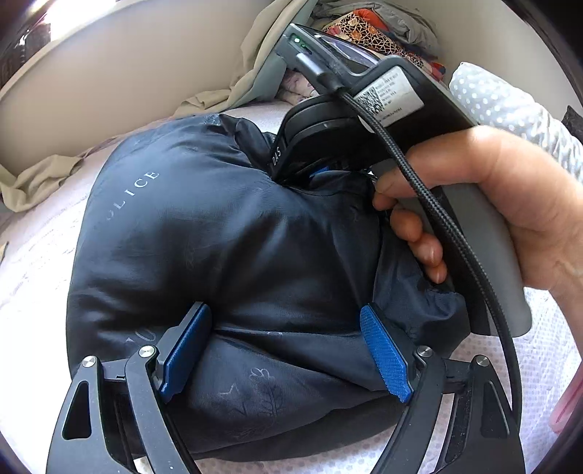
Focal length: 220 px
Of pixel x=216, y=337 and pixel x=276, y=83, which has the smaller depth? Reply in plain English.
Answer:
Between pixel x=216, y=337 and pixel x=276, y=83, the one more in the foreground is pixel x=216, y=337.
Of pixel x=365, y=373 and pixel x=374, y=211, which has the smaller depth? Reply in plain English.
Answer:
Between pixel x=365, y=373 and pixel x=374, y=211, the one more in the foreground is pixel x=365, y=373.
Of pixel x=216, y=240 and pixel x=353, y=186, which has the smaller depth? Reply in plain English.
Answer:
Between pixel x=216, y=240 and pixel x=353, y=186, the one more in the foreground is pixel x=216, y=240.
Tell me how far it is between pixel x=365, y=373 and pixel x=216, y=240. Answer in inches. Reply in plain English.
Answer:
The distance of pixel x=365, y=373 from pixel x=216, y=240 is about 3.6 inches.
